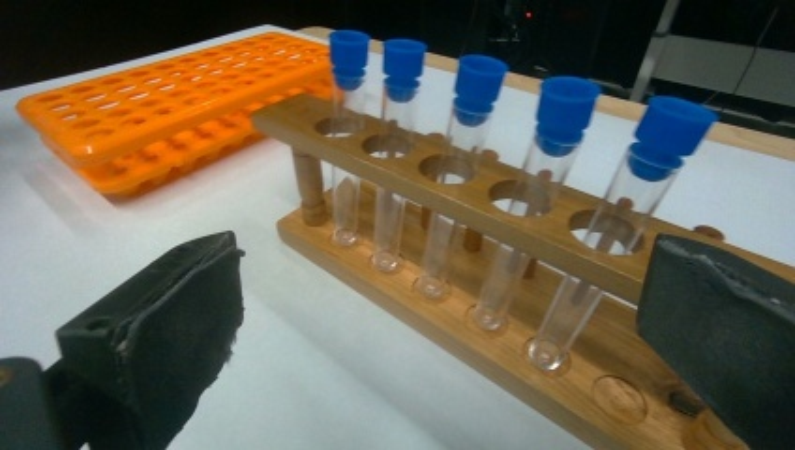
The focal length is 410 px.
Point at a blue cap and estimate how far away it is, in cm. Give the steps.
Pixel: (480, 70)
Opposite edges: (472, 124), (485, 57)
Size in the image = √((485 − 472)² + (124 − 57)²) = 68 px
Actual size ≈ 2.2 cm
Distance from the camera = focal length × actual size ÷ size in the image = 410 × 2.2 ÷ 68 = 13.3 cm
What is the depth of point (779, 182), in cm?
29.8
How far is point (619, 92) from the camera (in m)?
1.950
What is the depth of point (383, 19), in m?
1.551
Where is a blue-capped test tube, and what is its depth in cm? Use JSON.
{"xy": [677, 120], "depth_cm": 10.1}
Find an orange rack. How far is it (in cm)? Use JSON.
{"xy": [145, 122], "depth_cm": 27.7}
